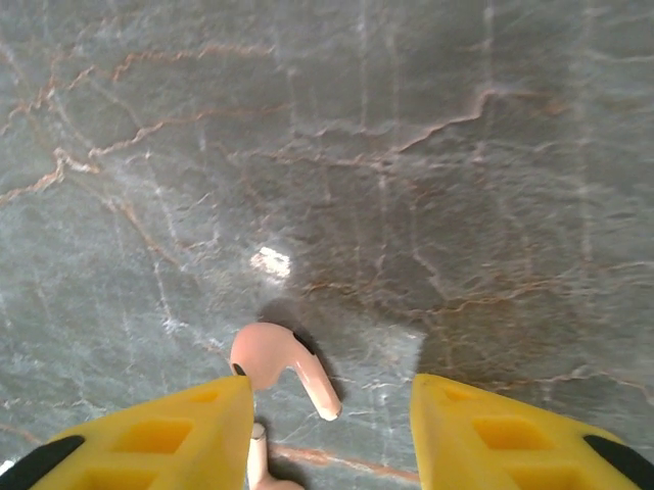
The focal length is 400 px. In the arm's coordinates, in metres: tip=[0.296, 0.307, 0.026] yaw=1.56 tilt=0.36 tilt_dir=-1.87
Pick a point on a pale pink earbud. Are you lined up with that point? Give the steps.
Pale pink earbud: pixel (264, 347)
Where the gripper would land: (344, 368)
Error right in the picture ~ -0.019 m
Error up in the picture ~ 0.007 m
Picture right, in the arm's axes = (cos(yaw), sin(yaw)) = (cos(1.56), sin(1.56)) = (0.011, 1.000)
Picture up, in the arm's axes = (-sin(yaw), cos(yaw)) = (-1.000, 0.011)
Move = error right * picture right + error up * picture up = -0.019 * (0.011, 1.000) + 0.007 * (-1.000, 0.011) = (-0.007, -0.019) m
Goal = tip + move = (0.296, 0.307) + (-0.007, -0.019) = (0.289, 0.288) m
Length of the move = sqrt((-0.007)**2 + (-0.019)**2) = 0.02025 m
Lined up (within 0.02 m)? 0.02025 >= 0.02, so no
